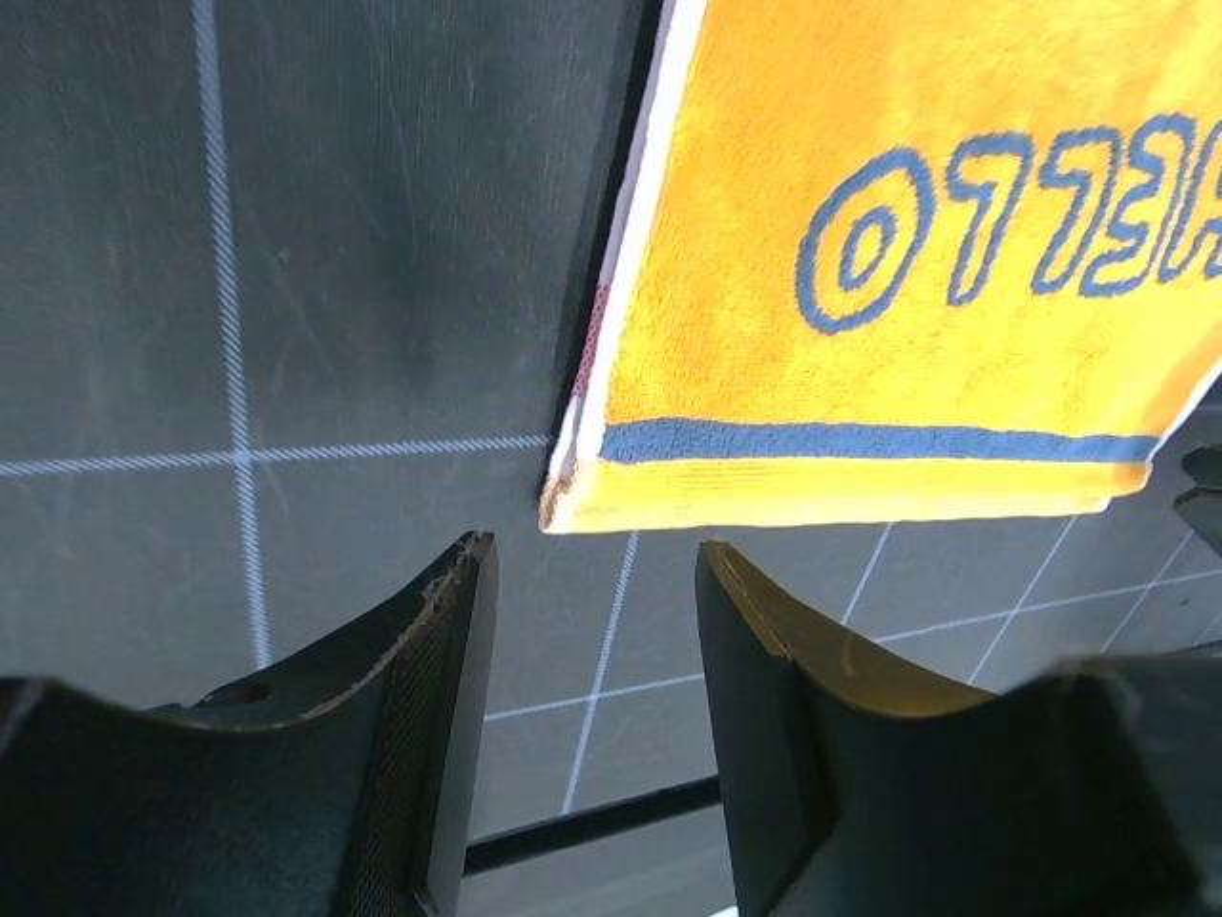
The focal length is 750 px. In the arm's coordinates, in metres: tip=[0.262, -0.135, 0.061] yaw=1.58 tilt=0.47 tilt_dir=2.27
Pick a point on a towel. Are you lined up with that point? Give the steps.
Towel: pixel (909, 285)
Where the gripper would land: (521, 427)
Offset right in the picture: about 0.106 m
Offset up in the picture: about 0.027 m
Picture right, in the arm's axes = (cos(yaw), sin(yaw)) = (cos(1.58), sin(1.58)) = (-0.009, 1.000)
Picture up, in the arm's axes = (-sin(yaw), cos(yaw)) = (-1.000, -0.009)
Move = offset right * picture right + offset up * picture up = 0.106 * (-0.009, 1.000) + 0.027 * (-1.000, -0.009) = (-0.028, 0.106) m
New position = tip + move = (0.262, -0.135) + (-0.028, 0.106) = (0.234, -0.029) m
Length of the move = sqrt((-0.028)^2 + 0.106^2) = 0.110 m
Lined up (within 0.02 m)? 0.110 >= 0.02, so no
